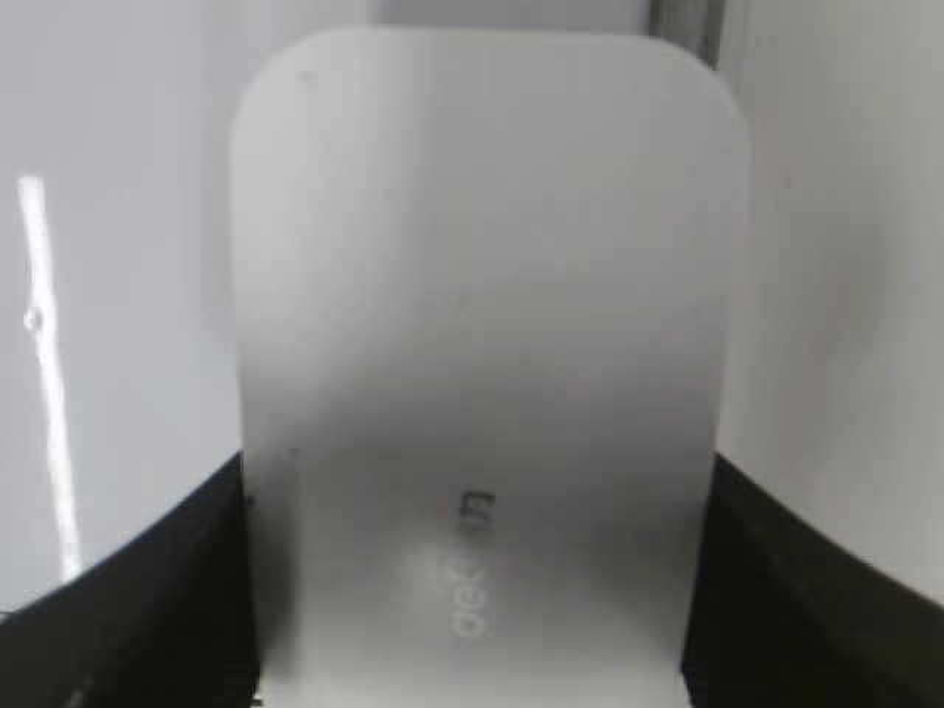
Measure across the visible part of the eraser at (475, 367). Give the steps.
Physical size ~ 5.8 cm
Opposite edges: (239, 367), (722, 367)
Size in the image = 722 - 239 = 483 px
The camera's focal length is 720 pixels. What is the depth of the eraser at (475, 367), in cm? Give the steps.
Depth = focal length * physical size / size in the image = 720 * 5.8 / 483 = 8.6 cm
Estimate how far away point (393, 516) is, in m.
0.09
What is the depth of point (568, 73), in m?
0.08
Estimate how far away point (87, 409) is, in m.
0.18
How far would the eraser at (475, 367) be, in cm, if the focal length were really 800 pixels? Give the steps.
Depth = focal length * physical size / size in the image = 800 * 5.8 / 483 = 9.6 cm
